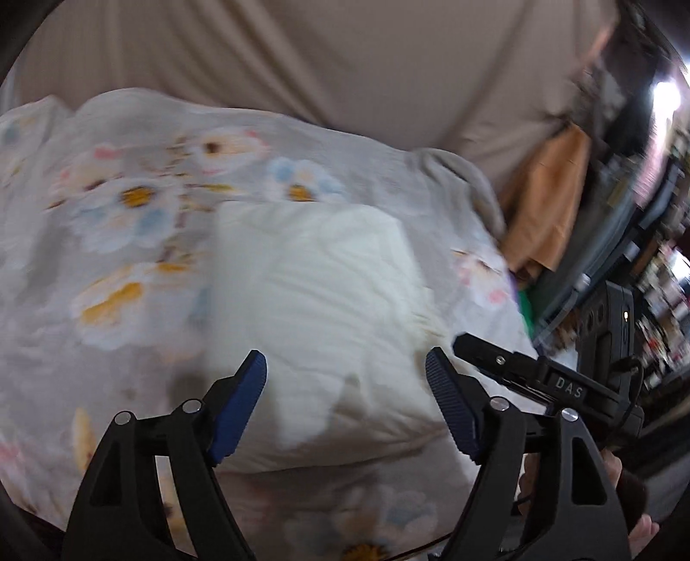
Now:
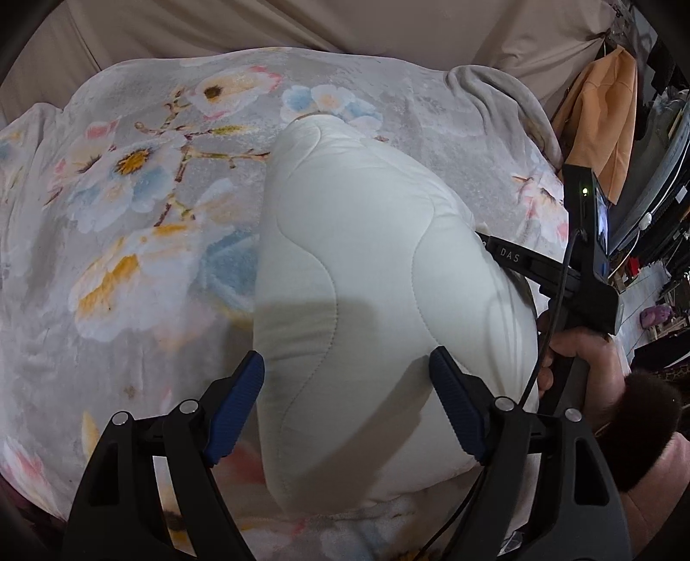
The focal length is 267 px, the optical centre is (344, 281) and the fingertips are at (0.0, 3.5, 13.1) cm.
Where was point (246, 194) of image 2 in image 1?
[236, 251]
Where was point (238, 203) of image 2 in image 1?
[229, 258]
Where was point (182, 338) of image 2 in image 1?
[180, 357]
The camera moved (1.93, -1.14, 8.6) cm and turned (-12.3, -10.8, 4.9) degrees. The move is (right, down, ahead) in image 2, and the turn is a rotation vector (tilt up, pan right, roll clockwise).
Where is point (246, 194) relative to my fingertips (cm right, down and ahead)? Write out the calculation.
In image 1: (236, 251)
Lens distortion: small
Without the rotation = (236, 251) rotated by (12.3, 10.8, -4.9) degrees = (283, 201)
Disparity in x = 283 - 246 = 37 px
Pixels from centre = 283 - 344 = -61 px
Depth = (focal length · move right - pixels from centre · move ahead) / disparity = (267 · 1.93 - (-61) · 8.6) / 37 = (515.31 - (-524.6)) / 37 = 1039.91 / 37 = 28.1 cm
Right of the camera ≈ -11.3 cm
Down from the camera ≈ -10.0 cm
Offset = (right, down, depth) - fingertips = (-11.3, -10.0, 28.1) - (0.0, 3.5, 13.1) = (-11.3, -13.5, 15.0) cm
Is that point where the fingertips would close? no
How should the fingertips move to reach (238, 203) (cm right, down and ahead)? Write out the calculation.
In image 1: (229, 258)
Lens distortion: small
Without the rotation = (229, 258) rotated by (12.3, 10.8, -4.9) degrees = (278, 209)
Disparity in x = 278 - 238 = 40 px
Pixels from centre = 278 - 344 = -66 px
Depth = (focal length · move right - pixels from centre · move ahead) / disparity = (267 · 1.93 - (-66) · 8.6) / 40 = (515.31 - (-567.6)) / 40 = 1082.91 / 40 = 27.1 cm
Right of the camera ≈ -11.8 cm
Down from the camera ≈ -8.6 cm
Offset = (right, down, depth) - fingertips = (-11.8, -8.6, 27.1) - (0.0, 3.5, 13.1) = (-11.8, -12.1, 14.0) cm
Is that point where the fingertips would close? no
